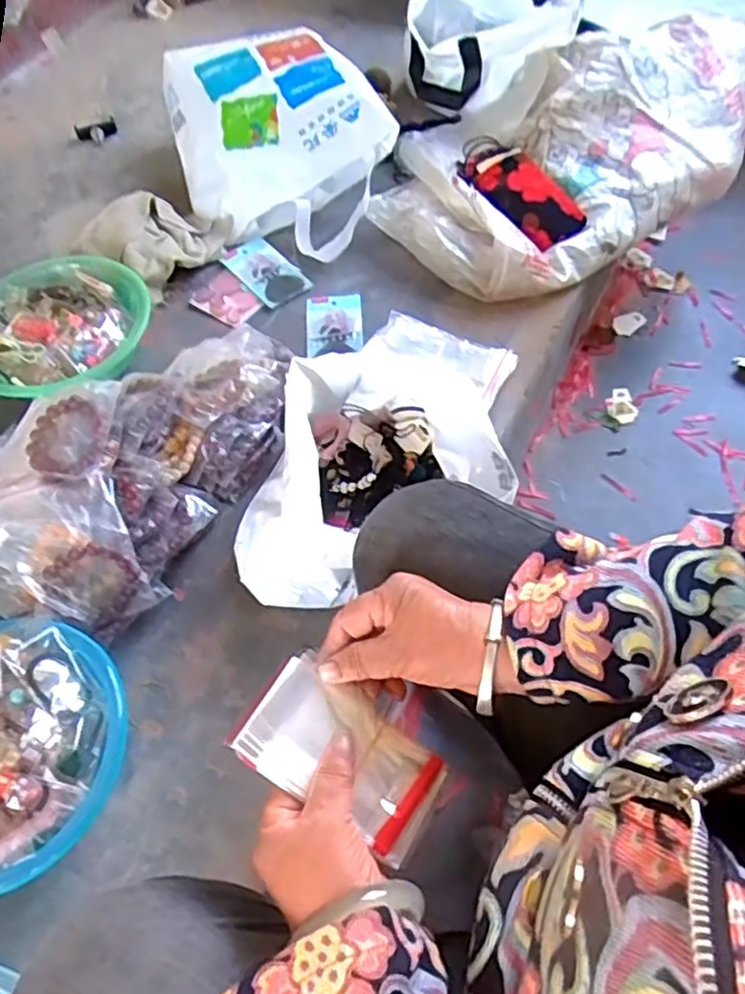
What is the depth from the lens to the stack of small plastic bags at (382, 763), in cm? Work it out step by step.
Opposite edges: (261, 697), (427, 815)
True span parallel to the image plane: about 12.1 cm
Span in pixels = sqrt((427 - 261)^2 + (815 - 697)^2) = 204 px
Focal length: about 680 px
Depth = focal length * true span / span in pixels = 680 * 12.1 / 204 = 40.3 cm
